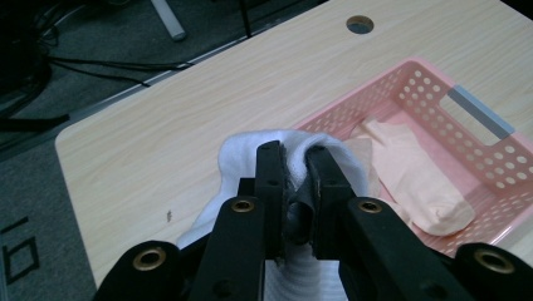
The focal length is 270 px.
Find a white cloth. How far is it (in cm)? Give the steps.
Position in the image: (420, 188)
Edges: (367, 120), (455, 231)
Size in the image = √((455 - 367)² + (231 - 120)²) = 142 px
True size ≈ 17.5 cm
Depth = focal length × true size / size in the image = 270 × 17.5 / 142 = 33.3 cm
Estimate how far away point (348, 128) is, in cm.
40.2
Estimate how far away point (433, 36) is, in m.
0.48
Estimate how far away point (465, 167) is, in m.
0.37
